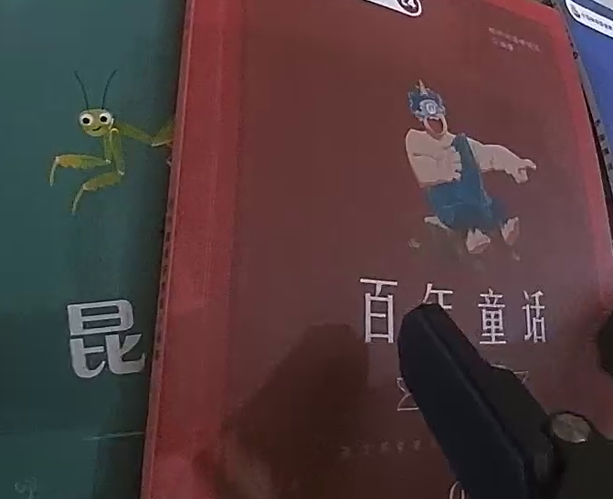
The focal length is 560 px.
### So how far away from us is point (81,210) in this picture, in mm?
120

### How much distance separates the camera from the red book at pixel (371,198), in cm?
14.5

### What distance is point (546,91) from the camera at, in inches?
7.8

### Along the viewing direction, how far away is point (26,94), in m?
0.121

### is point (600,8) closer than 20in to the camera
yes

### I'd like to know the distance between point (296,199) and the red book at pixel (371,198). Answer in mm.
22

